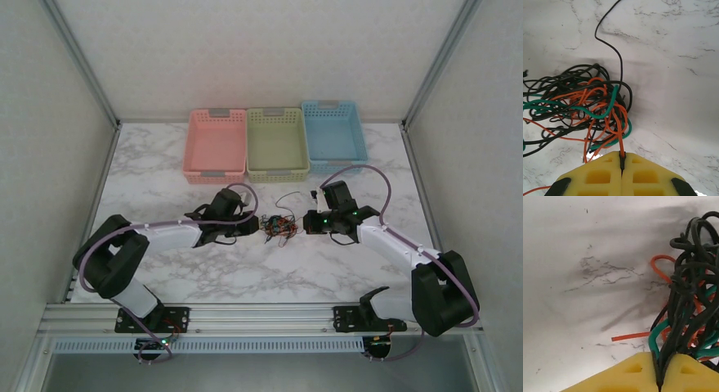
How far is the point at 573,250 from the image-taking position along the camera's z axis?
0.123 meters

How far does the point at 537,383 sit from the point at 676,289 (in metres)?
0.068

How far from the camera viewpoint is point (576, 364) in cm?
12.7

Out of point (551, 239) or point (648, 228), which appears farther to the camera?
point (648, 228)

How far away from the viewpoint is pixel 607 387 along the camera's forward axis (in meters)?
0.073

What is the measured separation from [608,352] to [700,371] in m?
0.063

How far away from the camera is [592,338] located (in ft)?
0.426

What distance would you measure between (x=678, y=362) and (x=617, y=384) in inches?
0.81

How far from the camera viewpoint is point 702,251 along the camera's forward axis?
12.3 centimetres

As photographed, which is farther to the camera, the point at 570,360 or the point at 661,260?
the point at 661,260

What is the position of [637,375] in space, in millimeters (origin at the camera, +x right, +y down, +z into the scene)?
(5, 22, 77)

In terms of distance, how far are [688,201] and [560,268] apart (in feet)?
0.266

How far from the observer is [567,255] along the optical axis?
122 millimetres

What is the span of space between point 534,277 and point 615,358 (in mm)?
53

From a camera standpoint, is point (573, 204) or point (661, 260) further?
point (661, 260)

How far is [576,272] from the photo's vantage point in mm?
125

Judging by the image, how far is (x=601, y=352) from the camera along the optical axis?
13.2 centimetres

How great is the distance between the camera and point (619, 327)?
0.136m

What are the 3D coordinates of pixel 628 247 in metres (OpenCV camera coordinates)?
(0.004, -0.022, 0.136)

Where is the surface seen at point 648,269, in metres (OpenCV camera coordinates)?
(0.014, -0.012, 0.142)

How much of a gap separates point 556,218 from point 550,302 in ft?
0.114
